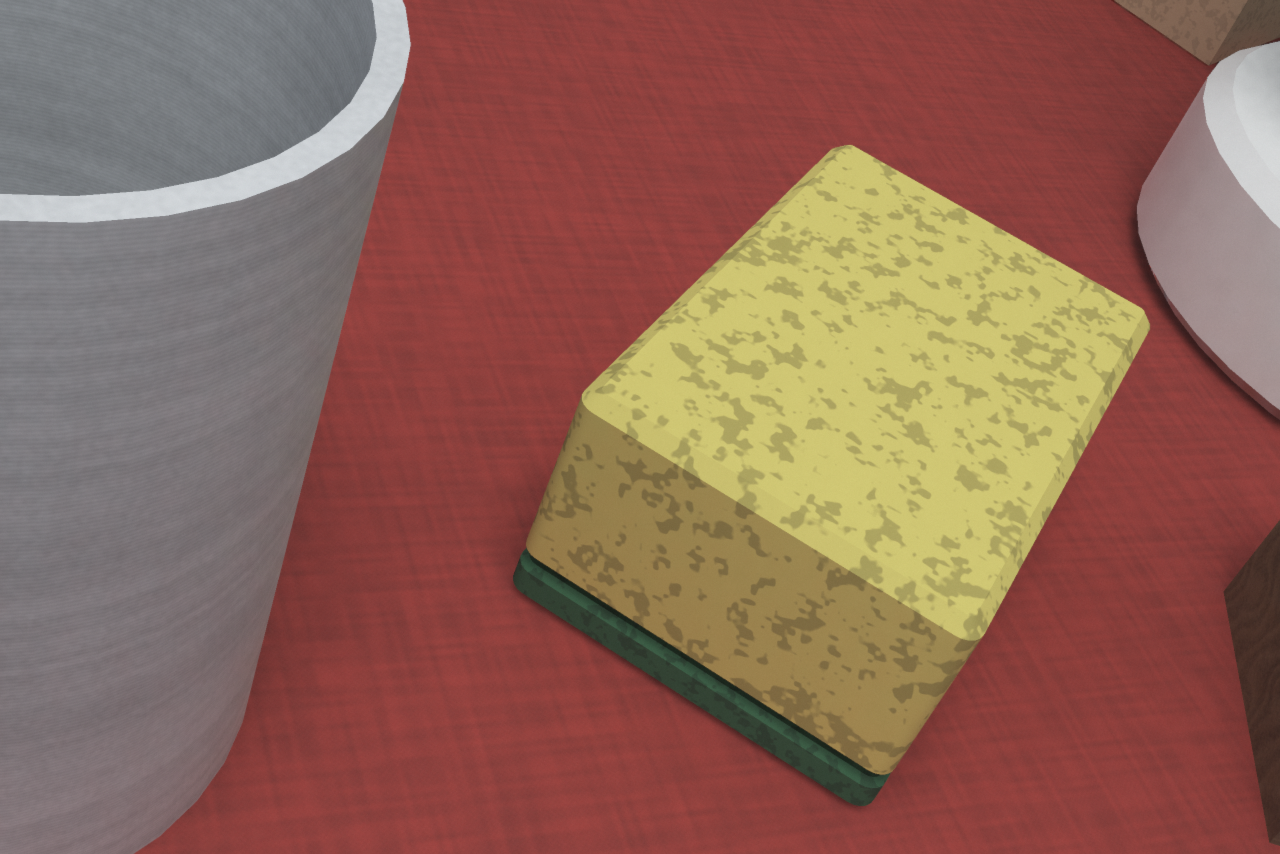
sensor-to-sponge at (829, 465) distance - 21.7cm
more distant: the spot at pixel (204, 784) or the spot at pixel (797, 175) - The spot at pixel (797, 175)
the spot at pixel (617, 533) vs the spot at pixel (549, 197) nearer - The spot at pixel (617, 533)
